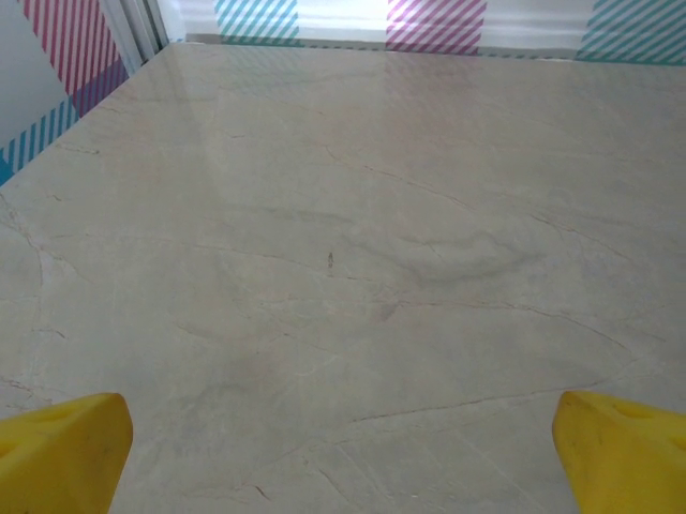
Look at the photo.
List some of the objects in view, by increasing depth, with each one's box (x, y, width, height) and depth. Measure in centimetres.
striped white curtain: [159, 0, 527, 65], 35.8 cm
striped white curtain: [0, 0, 141, 185], 36.4 cm

